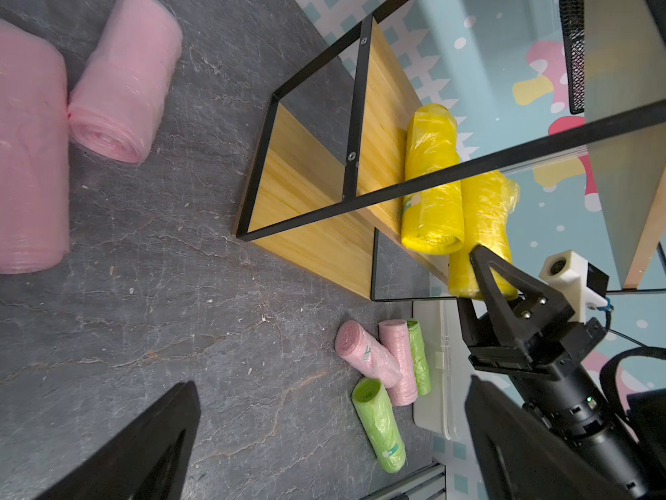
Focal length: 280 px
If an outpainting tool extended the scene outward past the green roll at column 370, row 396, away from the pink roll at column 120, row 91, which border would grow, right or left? right
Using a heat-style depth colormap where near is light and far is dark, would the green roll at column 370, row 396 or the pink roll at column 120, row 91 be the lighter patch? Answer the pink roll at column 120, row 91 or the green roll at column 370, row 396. the pink roll
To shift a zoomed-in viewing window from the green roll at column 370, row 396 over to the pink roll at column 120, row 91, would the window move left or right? left
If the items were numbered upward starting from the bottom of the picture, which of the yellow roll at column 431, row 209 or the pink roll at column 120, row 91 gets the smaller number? the yellow roll
